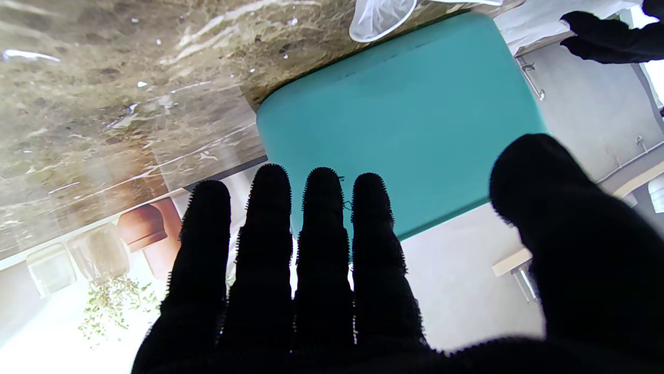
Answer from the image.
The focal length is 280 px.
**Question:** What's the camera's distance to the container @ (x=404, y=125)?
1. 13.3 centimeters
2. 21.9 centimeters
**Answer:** 2. 21.9 centimeters

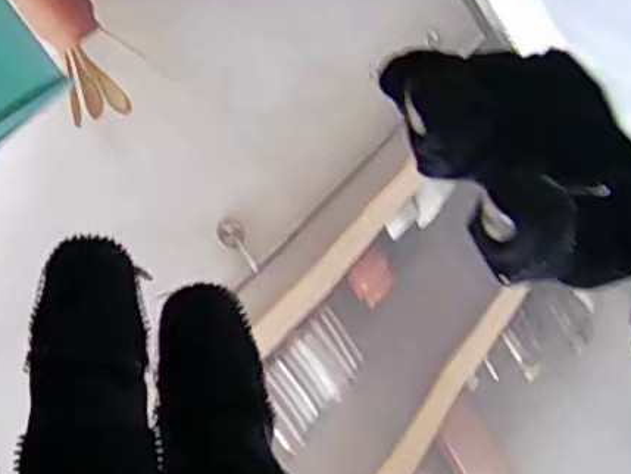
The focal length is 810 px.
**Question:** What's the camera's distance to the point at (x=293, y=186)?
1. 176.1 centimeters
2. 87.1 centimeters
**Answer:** 2. 87.1 centimeters

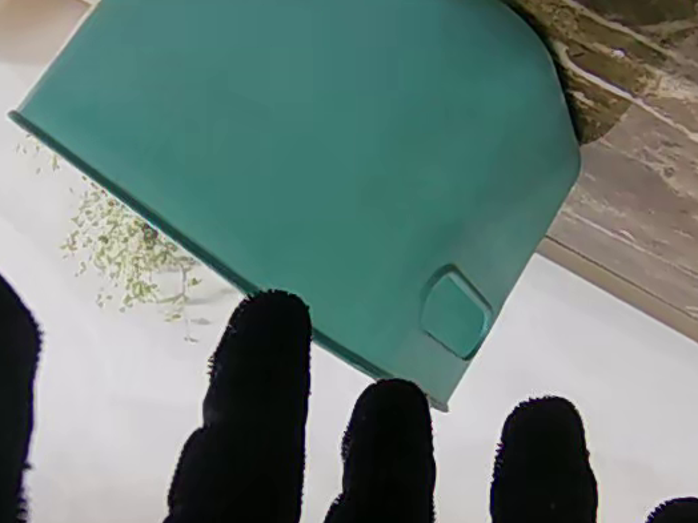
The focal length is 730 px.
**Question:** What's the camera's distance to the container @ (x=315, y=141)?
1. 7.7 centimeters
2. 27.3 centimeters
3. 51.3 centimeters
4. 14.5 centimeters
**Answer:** 2. 27.3 centimeters

